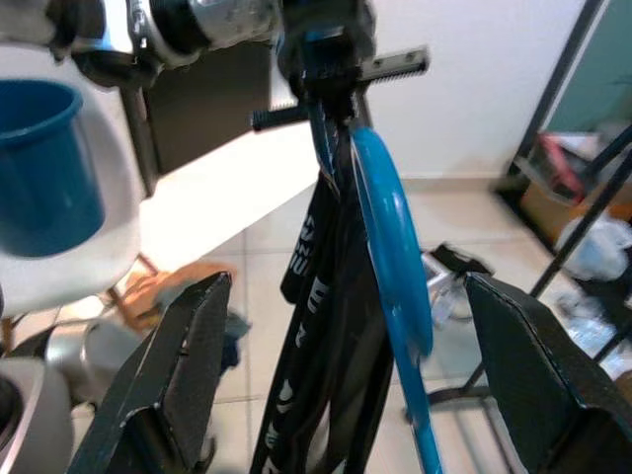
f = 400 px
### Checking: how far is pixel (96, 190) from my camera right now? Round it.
87 cm.

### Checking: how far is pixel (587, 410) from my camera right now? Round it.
6 cm.

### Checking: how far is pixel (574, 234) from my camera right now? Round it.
61 cm.

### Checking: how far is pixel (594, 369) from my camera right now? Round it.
7 cm.

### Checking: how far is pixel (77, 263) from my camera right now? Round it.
86 cm.

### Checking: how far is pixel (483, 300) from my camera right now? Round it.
10 cm.

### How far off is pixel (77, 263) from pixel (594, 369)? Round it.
98 cm.

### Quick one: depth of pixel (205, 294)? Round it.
9 cm.

